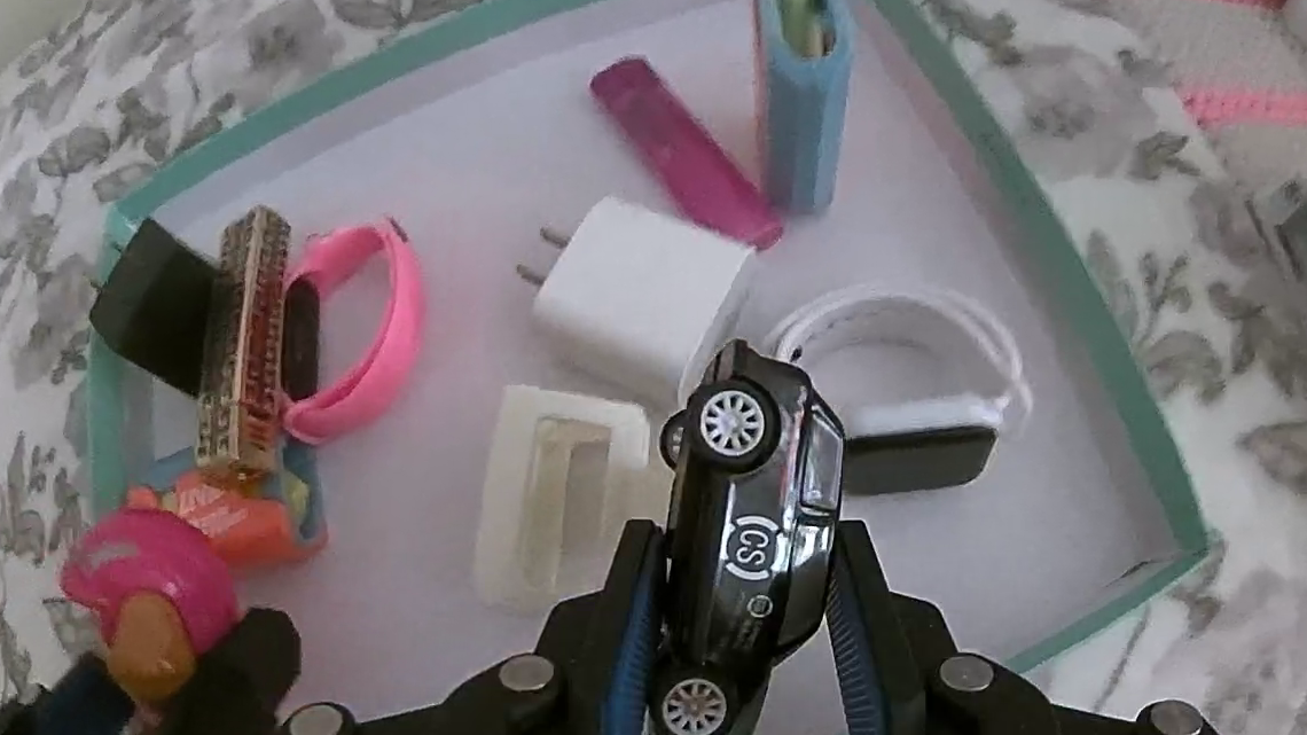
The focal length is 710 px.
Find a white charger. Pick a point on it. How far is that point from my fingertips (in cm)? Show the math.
Where the fingertips would meet: pixel (741, 550), depth ≈ 12.9 cm
White charger: pixel (643, 295), depth ≈ 16.4 cm
Ahead = object depth − fingertip depth = 16.4 − 12.9 = 3.5 cm
Right of the fingertips ≈ -2.3 cm
Down from the fingertips ≈ -5.1 cm
Straight-line distance = √(ahead² + right² + down²) = √(3.5² + (-2.3)² + (-5.1)²) = 6.6 cm
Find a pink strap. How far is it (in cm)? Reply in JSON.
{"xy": [331, 258], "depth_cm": 18.9}
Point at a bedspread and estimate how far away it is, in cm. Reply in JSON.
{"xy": [1114, 139], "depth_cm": 21.2}
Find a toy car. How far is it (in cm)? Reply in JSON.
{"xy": [752, 450], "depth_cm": 10.4}
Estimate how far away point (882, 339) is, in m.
0.186
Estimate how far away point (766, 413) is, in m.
0.106
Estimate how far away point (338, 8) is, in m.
0.244
